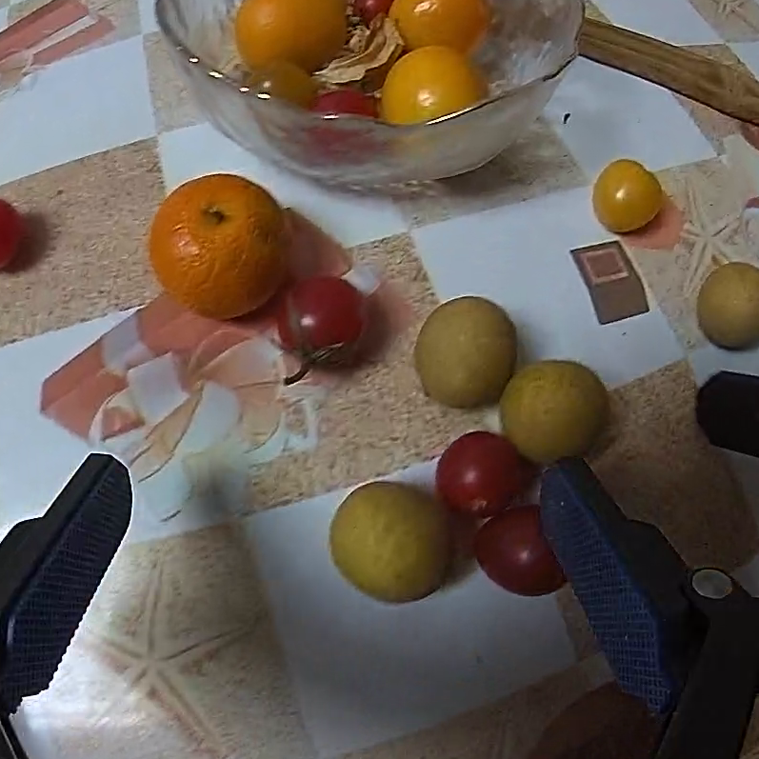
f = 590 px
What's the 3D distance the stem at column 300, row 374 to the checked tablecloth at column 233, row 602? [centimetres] Roughly 6.0 centimetres
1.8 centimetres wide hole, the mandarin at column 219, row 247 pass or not No
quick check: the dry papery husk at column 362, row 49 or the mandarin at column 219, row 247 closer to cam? The mandarin
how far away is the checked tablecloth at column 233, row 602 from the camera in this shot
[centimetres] Roughly 12.5 centimetres
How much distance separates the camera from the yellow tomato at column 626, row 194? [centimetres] Roughly 15.8 centimetres
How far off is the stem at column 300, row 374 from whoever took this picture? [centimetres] Roughly 15.1 centimetres
